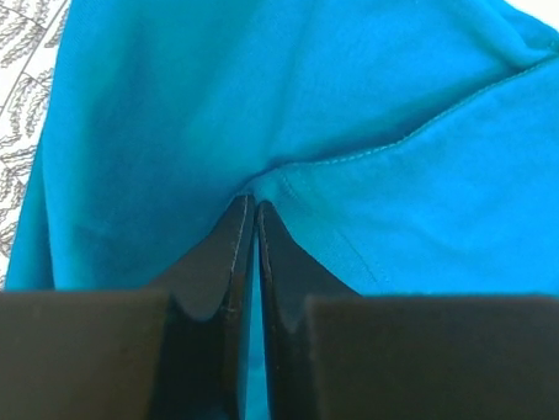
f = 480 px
The distance separating the teal cloth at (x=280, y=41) from the fingertips is 5.1 cm.
